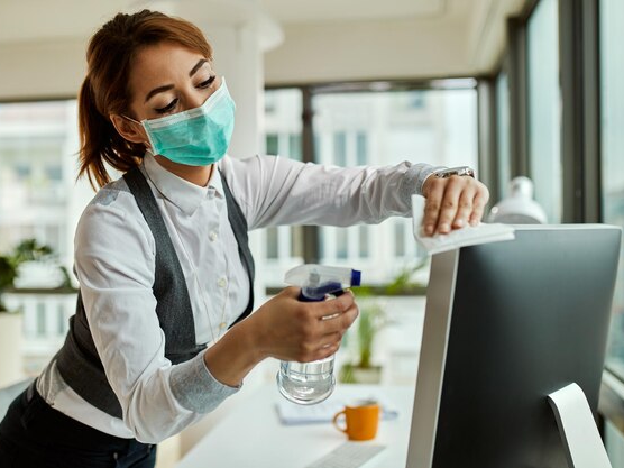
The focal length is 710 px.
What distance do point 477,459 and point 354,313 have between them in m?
0.21

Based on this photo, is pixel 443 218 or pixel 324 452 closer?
pixel 443 218

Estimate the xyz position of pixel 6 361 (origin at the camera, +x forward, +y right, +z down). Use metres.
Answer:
(4.51, -1.96, 0.82)

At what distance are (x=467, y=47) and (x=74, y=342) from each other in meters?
3.99

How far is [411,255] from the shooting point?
534 centimetres

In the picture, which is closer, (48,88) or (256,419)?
(256,419)

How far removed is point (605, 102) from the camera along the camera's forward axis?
2203 mm

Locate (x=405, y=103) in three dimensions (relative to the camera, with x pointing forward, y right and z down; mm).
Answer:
(5205, 687, -955)

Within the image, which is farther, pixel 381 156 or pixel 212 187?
pixel 381 156

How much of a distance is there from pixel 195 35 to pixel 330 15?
3.81 meters

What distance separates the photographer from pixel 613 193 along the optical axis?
6.91 feet

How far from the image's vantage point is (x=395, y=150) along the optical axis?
5.33 metres

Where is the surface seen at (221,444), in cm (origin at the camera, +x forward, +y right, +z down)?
(154, -20, 46)

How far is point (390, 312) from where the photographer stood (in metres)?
5.10

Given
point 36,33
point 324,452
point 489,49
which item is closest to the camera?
point 324,452

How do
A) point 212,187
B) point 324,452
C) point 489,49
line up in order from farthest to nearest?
point 489,49
point 324,452
point 212,187

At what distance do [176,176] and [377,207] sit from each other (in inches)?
14.0

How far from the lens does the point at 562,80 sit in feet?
7.64

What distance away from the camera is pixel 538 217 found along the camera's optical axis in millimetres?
1720

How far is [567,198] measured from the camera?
233 centimetres

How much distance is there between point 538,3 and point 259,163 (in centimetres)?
226

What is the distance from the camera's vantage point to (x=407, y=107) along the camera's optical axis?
5.21 m

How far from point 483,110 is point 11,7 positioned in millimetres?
3197
